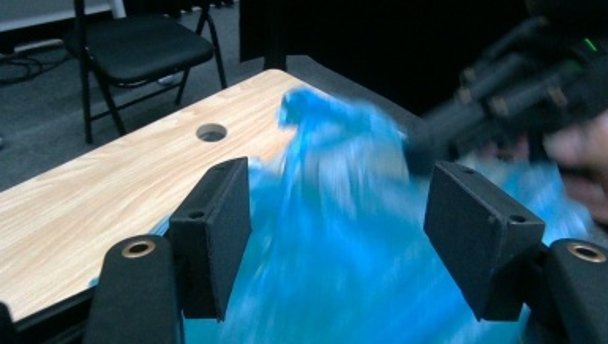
real distance pixel (177, 150) to pixel (33, 319):
500 millimetres
pixel (33, 319) depth:
59 millimetres
pixel (561, 76) depth estimate:
159 millimetres
lens-to-pixel (177, 150) distance:
532 millimetres
pixel (248, 73) depth:
1834 millimetres
depth of pixel (0, 122):
1427 millimetres
point-to-point distance pixel (248, 73)–pixel (188, 292):
1864 millimetres
pixel (15, 127) distance from lens:
1416 millimetres
